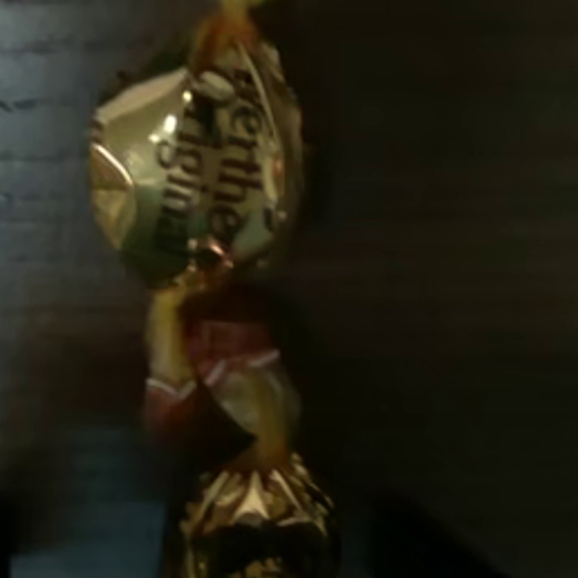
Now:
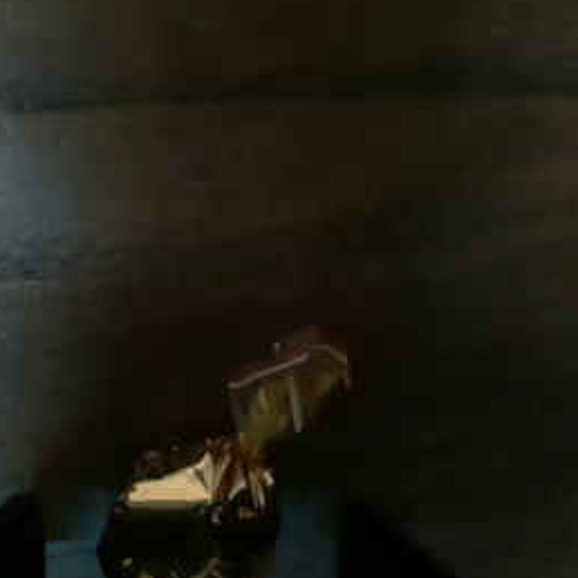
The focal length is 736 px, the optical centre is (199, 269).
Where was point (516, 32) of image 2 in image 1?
out of view
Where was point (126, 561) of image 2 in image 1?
on the gripper
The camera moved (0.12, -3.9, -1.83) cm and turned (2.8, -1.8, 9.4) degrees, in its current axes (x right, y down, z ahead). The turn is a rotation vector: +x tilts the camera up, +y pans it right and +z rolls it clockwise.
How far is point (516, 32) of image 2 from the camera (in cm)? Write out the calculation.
Same point in image 1: out of view, so can't triangulate
Estimated depth ≈ 8.6 cm
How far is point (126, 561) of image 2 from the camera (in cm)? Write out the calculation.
Same point in image 1: it moves with the camera, so can't triangulate
Estimated depth ≈ 7.4 cm
